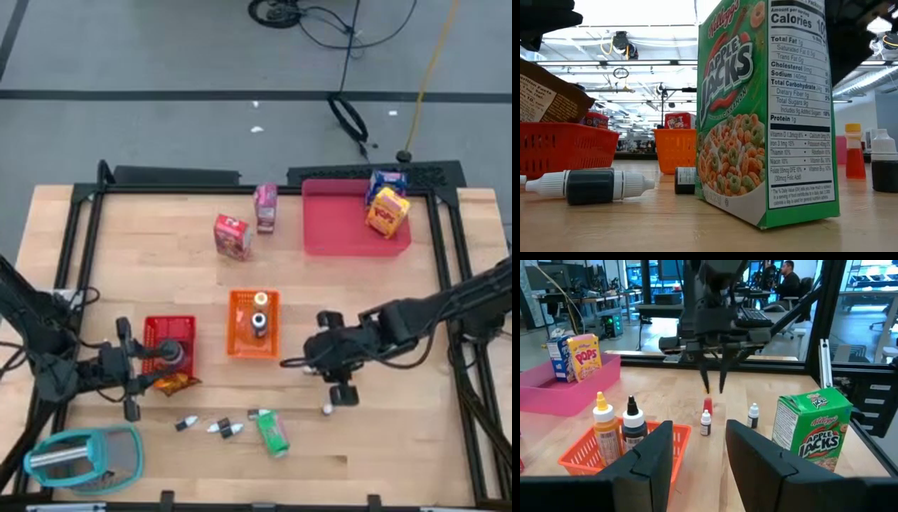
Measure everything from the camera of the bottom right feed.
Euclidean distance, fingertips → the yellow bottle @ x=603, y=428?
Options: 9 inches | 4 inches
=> 9 inches
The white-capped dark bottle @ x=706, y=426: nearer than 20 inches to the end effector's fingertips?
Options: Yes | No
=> Yes
